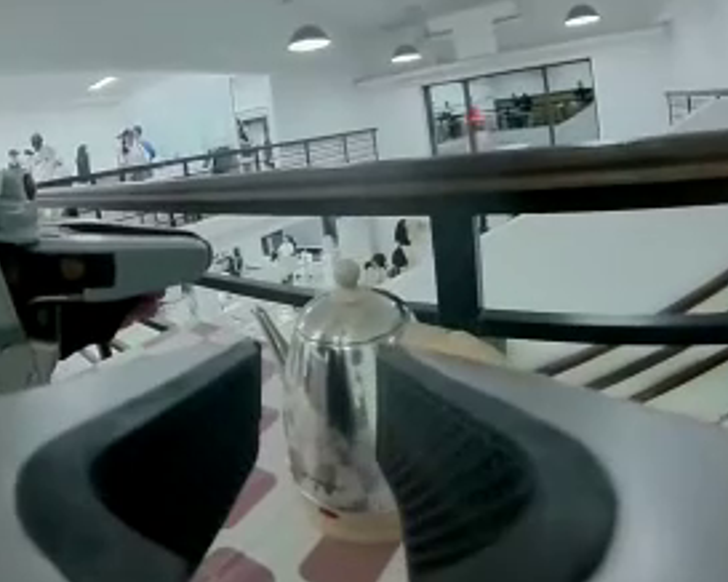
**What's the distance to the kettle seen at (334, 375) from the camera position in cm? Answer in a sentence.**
Its depth is about 33.2 cm.

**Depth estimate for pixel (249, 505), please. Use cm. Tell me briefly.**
Maybe 40.3 cm.

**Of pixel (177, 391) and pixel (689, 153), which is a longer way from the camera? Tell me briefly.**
Probably pixel (689, 153).

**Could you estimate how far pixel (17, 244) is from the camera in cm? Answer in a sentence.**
It's roughly 16.1 cm from the lens.

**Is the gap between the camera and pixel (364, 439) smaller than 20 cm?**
No.

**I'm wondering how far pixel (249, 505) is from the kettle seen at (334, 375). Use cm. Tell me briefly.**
Somewhere around 19.1 cm.

